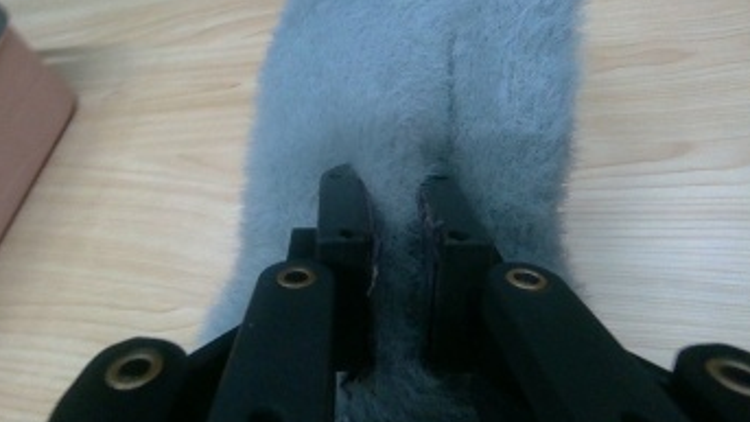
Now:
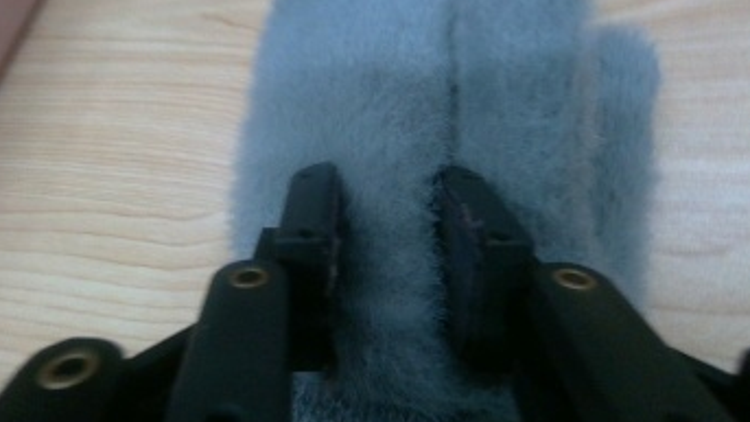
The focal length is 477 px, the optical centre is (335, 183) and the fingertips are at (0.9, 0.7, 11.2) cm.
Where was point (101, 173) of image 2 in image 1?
[100, 275]
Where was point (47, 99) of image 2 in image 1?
[60, 215]
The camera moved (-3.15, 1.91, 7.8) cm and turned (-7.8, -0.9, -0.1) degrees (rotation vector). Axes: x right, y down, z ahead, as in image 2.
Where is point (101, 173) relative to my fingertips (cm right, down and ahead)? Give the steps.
Match in image 1: (100, 275)
Lens distortion: small
Without the rotation = (100, 275) rotated by (7.8, 0.9, 0.1) degrees = (113, 208)
Parallax in y = 208 - 173 = 35 px
Pixels from centre = 208 - 183 = 25 px
Depth = (focal length * move down - pixels from centre * move ahead) / parallax = (477 * 1.91 - 25 * 7.8) / 35 = (911.07 - 195) / 35 = 716.07 / 35 = 20.5 cm
Right of the camera = (x - centre x) * depth / focal length = (101 - 335) * 20.5 / 477 = -10.1 cm
Down from the camera = (y - centre y) * depth / focal length = (173 - 183) * 20.5 / 477 = -0.4 cm
From the fingertips = (right, down, depth) - fingertips = (-10.1, -0.4, 20.5) - (0.9, 0.7, 11.2) = (-11.0, -1.1, 9.3) cm
Is that point where the fingertips would close? no
